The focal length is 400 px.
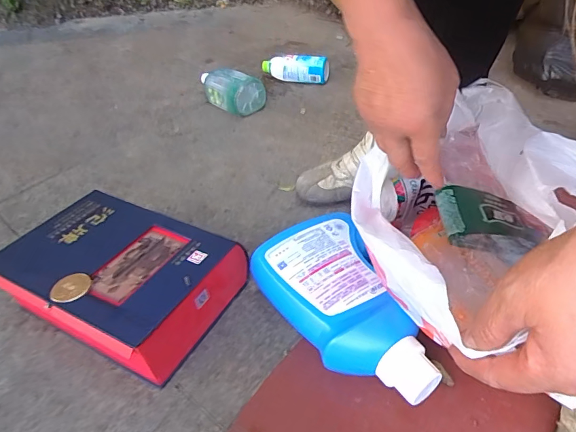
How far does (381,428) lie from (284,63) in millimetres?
968

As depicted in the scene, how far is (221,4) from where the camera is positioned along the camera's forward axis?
188.1cm

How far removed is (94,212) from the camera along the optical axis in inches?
24.77

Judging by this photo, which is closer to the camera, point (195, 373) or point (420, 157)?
point (420, 157)

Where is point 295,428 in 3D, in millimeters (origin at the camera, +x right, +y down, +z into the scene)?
(9, 242, 460)

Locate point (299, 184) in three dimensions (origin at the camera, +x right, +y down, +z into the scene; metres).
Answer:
(0.023, -0.058, 0.739)

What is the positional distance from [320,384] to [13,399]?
1.230ft

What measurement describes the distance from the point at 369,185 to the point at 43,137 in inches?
35.26

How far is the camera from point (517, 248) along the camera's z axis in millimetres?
434

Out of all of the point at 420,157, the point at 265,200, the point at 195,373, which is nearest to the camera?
the point at 420,157

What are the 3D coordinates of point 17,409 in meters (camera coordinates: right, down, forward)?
(-0.322, 0.232, 0.515)

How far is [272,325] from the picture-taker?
1.843 feet

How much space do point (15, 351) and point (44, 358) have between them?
4.4 cm

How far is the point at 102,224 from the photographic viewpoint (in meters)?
0.614

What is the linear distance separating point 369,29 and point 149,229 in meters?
0.431

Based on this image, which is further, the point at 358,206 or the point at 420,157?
the point at 358,206

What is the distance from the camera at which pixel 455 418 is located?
440mm

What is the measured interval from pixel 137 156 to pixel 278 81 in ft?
1.535

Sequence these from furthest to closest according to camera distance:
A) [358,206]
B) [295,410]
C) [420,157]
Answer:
[295,410] → [358,206] → [420,157]

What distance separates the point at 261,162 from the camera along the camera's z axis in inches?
33.94

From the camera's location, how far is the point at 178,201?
79.2 centimetres

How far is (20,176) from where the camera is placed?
35.43 inches

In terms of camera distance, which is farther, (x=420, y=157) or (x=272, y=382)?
(x=272, y=382)
